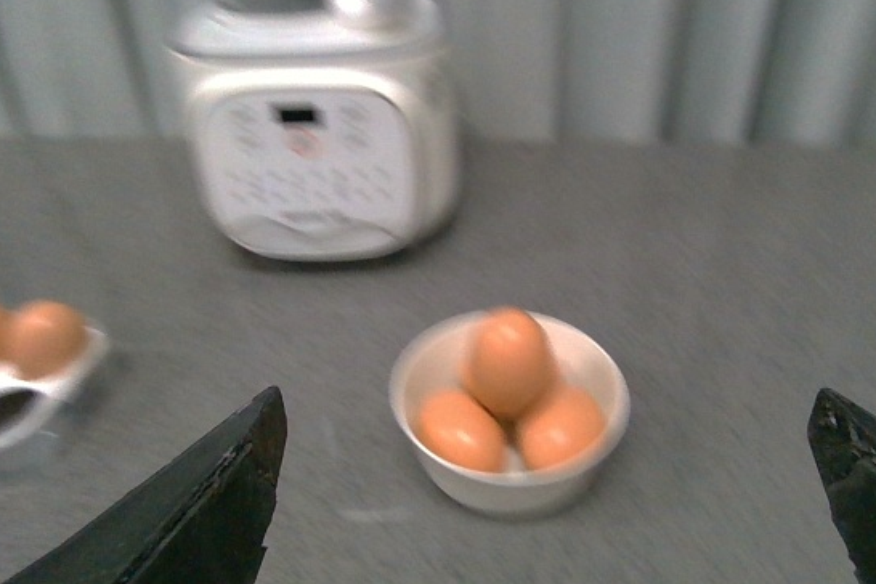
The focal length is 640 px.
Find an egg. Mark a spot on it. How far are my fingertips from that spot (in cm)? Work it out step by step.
Where the fingertips would meet: at (534, 404), depth ≈ 10.0 cm
Egg: at (456, 429), depth ≈ 31.2 cm
Forward = object depth − fingertip depth = 31.2 − 10.0 = 21.2 cm
Right of the fingertips ≈ -2.2 cm
Down from the fingertips ≈ 6.0 cm
Distance = √(forward² + right² + down²) = √(21.2² + (-2.2)² + 6.0²) = 22.1 cm
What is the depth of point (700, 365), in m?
0.408
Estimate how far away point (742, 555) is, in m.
0.298
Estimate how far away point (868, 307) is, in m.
0.458
